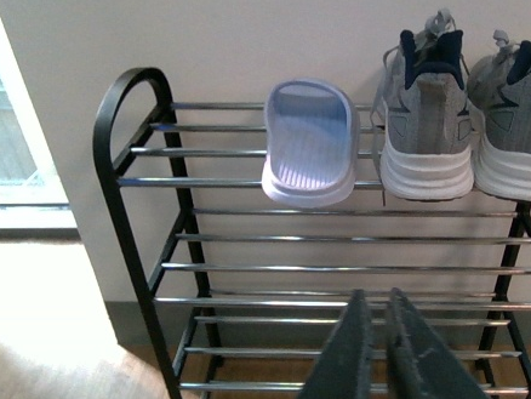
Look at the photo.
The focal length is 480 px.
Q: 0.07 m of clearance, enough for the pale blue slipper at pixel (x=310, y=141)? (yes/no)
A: no
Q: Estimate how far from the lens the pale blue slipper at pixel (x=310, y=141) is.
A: Approximately 18.8 in.
